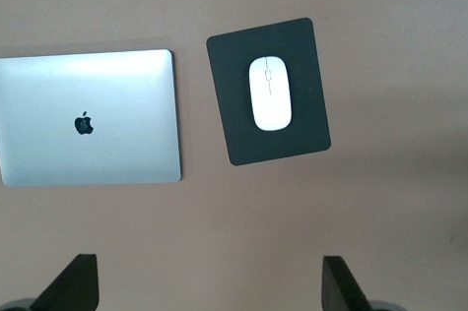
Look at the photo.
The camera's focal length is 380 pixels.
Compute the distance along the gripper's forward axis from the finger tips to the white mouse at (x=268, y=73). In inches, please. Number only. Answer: 16.3
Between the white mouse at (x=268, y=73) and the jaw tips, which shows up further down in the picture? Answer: the jaw tips
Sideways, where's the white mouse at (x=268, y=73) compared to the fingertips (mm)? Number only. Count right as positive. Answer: +61
